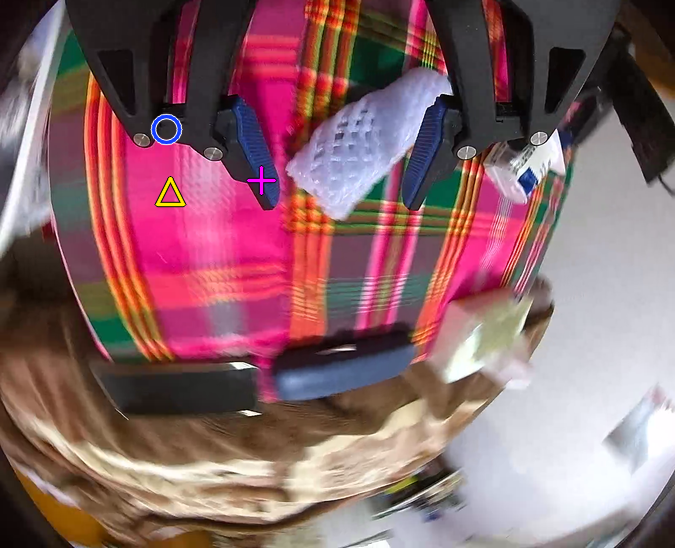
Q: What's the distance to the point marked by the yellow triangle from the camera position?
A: Approximately 4.2 in.
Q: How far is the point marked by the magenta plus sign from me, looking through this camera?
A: Around 3.6 in.
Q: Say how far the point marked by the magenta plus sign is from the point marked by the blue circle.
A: About 1.7 in, straight-line.
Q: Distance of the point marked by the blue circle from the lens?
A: Around 2.4 in.
